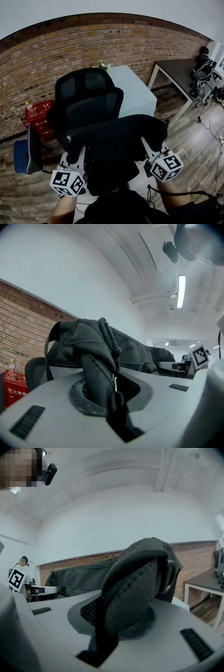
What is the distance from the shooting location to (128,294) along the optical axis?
5.412 feet

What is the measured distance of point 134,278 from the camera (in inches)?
52.95

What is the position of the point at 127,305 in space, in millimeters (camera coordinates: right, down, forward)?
(394, -780, 1602)

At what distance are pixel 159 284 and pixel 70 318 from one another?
2.36 meters

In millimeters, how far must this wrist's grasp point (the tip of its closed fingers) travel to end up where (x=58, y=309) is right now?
824

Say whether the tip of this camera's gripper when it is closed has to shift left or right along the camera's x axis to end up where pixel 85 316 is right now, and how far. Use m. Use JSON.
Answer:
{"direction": "left", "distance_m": 0.334}

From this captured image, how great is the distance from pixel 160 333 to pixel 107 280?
276.4 cm

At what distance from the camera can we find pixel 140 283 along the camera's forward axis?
146.4 centimetres

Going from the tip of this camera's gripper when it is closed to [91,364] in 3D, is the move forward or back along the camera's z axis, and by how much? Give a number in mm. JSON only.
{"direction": "back", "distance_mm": 38}

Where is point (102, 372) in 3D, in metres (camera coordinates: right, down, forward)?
(-0.010, 0.045, 0.073)

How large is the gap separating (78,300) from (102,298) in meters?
0.42

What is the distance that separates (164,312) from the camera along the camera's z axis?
2190mm

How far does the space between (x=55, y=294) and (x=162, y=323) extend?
340.2 centimetres

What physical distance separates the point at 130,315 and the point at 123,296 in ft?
1.76

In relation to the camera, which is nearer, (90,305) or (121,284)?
(90,305)

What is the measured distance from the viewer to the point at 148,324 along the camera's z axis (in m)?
2.86

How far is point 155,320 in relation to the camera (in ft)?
8.69

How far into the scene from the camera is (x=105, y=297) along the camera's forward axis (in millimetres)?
1036

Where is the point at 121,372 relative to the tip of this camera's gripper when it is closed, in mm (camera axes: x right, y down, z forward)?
(14, -3, -28)

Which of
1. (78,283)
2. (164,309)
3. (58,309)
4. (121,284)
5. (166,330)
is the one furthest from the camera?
(166,330)

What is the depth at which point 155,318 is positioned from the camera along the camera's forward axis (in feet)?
8.77

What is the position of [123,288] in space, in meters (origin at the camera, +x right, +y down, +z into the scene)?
(0.310, -1.192, 1.470)

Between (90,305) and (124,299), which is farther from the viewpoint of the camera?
(124,299)

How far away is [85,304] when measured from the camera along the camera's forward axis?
78.0 cm

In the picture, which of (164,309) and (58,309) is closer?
(58,309)

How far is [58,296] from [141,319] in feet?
8.74

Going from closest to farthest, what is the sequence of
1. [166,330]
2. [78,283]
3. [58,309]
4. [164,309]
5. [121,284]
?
[58,309] → [78,283] → [121,284] → [164,309] → [166,330]
